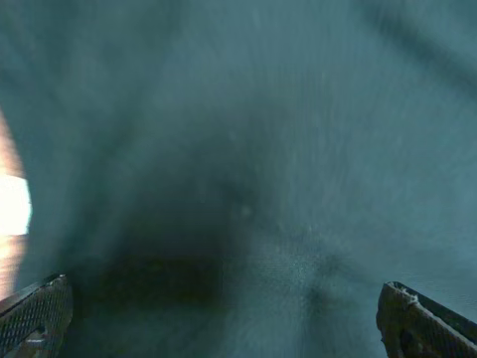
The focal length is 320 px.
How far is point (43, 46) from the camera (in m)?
0.156
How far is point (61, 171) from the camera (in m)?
0.149
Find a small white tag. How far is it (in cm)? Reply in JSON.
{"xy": [11, 197], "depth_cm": 14.8}
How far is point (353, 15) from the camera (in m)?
0.160
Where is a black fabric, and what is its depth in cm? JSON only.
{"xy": [280, 148], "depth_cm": 15.2}
